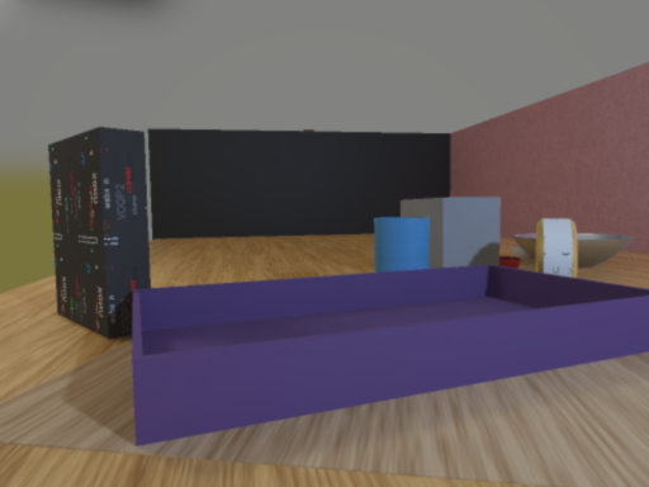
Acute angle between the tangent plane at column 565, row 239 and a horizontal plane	56°
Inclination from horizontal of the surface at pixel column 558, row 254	78°
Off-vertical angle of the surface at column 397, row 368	0°
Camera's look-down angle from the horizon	4°
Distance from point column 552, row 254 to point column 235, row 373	14.6 inches
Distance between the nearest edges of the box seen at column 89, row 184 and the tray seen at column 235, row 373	0.2 inches
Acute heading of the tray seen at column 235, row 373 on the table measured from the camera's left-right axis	22°
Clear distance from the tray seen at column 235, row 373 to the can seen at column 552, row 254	1.1 inches
